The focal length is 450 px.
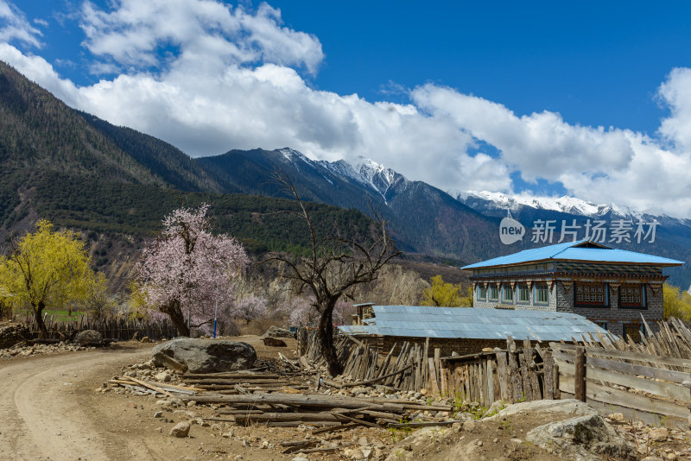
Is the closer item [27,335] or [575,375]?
[575,375]

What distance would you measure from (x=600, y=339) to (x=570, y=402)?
8.12 m

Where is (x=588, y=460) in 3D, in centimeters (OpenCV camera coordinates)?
(308, 292, 573)

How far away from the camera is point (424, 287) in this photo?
243 ft

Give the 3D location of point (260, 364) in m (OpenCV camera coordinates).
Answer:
(-3.26, 5.15, 17.30)

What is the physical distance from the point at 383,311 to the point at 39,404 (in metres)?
14.8

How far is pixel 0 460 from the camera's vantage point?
7.17 m

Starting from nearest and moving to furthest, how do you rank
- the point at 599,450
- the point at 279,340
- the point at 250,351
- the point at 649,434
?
the point at 599,450
the point at 649,434
the point at 250,351
the point at 279,340

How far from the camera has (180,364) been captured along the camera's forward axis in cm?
1477

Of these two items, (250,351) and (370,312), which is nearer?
(250,351)

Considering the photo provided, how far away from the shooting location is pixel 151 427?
9484 mm

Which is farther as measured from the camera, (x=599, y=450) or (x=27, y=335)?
(x=27, y=335)

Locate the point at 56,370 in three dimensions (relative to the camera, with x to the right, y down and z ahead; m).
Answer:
(-10.08, 4.90, 15.74)

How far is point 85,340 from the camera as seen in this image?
2288 centimetres

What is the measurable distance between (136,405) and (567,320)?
20.8m

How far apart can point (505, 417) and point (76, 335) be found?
23.5m

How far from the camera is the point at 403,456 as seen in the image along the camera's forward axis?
707cm

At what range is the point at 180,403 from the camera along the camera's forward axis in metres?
11.4

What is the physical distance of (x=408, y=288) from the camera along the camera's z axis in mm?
74188

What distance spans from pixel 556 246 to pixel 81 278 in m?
35.4

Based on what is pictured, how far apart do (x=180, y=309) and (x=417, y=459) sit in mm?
21250

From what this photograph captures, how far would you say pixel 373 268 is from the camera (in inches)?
615

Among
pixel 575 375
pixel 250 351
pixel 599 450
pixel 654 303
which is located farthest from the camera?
pixel 654 303
